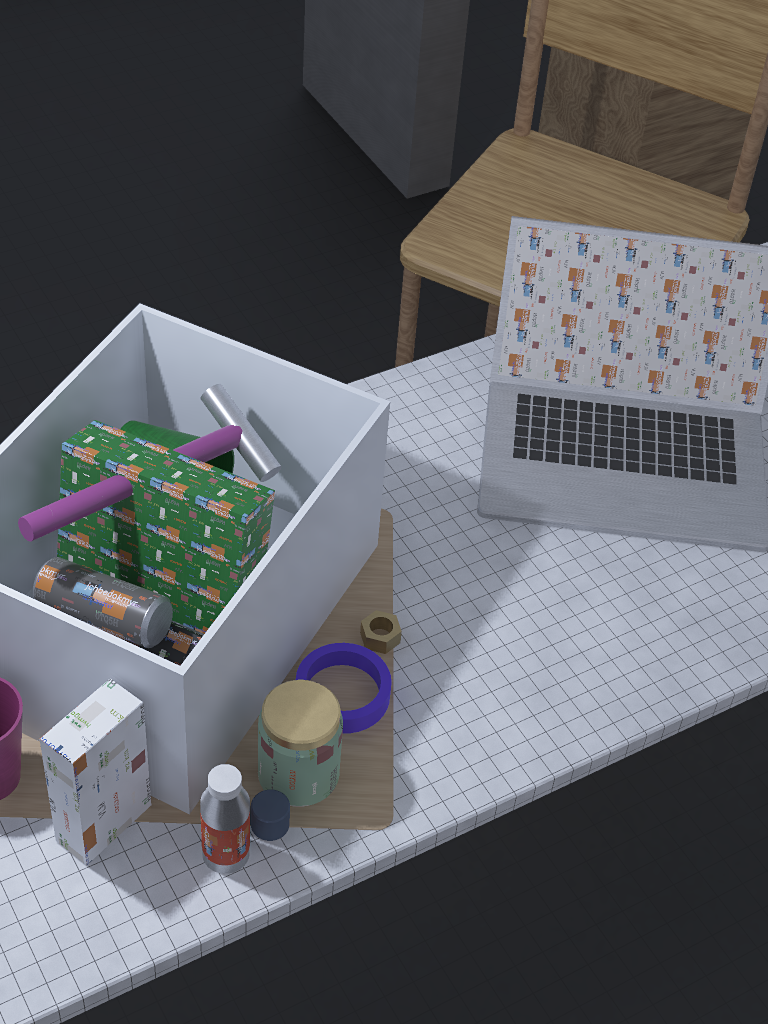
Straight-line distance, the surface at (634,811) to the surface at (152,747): 104 centimetres.
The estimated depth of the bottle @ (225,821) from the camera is 146 centimetres.
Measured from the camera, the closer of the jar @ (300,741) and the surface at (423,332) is the jar @ (300,741).
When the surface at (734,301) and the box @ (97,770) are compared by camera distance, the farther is the surface at (734,301).
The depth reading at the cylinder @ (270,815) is 153 centimetres.
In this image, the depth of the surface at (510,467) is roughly 190 centimetres.
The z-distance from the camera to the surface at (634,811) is 236 centimetres.
